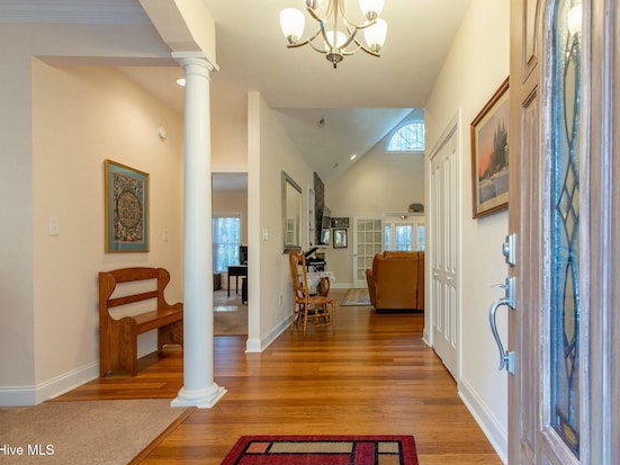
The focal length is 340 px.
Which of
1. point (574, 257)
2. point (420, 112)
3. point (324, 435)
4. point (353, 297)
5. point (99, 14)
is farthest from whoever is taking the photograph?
point (420, 112)

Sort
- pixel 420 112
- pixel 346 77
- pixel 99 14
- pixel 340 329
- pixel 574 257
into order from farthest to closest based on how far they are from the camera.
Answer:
pixel 420 112 → pixel 340 329 → pixel 346 77 → pixel 99 14 → pixel 574 257

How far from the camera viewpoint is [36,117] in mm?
2421

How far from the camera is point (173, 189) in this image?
160 inches

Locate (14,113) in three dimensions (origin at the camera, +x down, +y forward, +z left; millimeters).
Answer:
(-832, 2371, 2065)

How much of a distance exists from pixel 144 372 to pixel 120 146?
2076 mm

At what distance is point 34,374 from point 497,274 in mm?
3058

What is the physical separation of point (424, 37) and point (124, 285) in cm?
331

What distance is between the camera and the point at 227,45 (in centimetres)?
269

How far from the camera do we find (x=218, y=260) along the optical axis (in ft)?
31.1

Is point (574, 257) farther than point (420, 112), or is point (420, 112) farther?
point (420, 112)

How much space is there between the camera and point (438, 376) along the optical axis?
9.09 feet

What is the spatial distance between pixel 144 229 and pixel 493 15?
335 cm

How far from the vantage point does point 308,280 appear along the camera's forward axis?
4.83 metres

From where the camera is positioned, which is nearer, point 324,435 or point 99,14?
point 324,435

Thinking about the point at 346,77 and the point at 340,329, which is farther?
the point at 340,329

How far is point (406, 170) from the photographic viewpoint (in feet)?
31.1

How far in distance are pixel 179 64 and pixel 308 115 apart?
2.41m

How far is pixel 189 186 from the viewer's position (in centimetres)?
239

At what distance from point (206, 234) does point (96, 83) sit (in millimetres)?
1774

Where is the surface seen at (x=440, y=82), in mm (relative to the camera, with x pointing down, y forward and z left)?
(-1365, 3080, -1190)

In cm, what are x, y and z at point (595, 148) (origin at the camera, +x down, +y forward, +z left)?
(-14, 56, -48)

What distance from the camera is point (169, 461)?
1.74 meters
